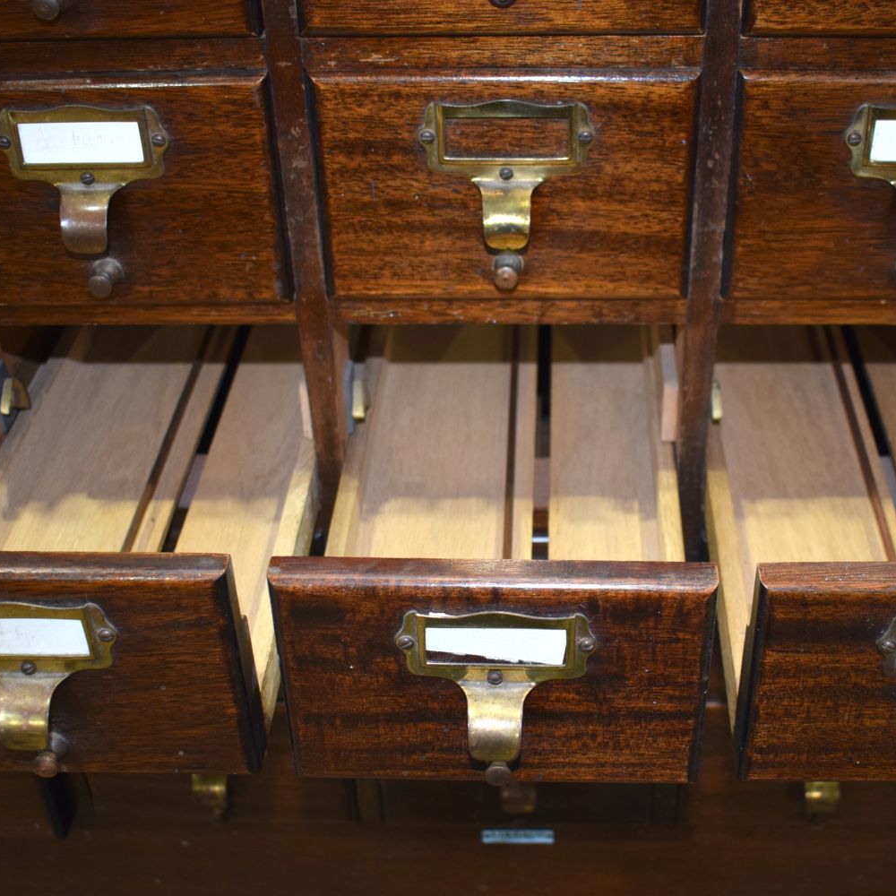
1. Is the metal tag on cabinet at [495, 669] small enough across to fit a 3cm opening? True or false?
false
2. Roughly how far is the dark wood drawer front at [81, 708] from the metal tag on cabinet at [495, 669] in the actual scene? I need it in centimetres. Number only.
16.0
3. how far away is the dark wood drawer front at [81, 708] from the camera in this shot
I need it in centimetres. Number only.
77.8
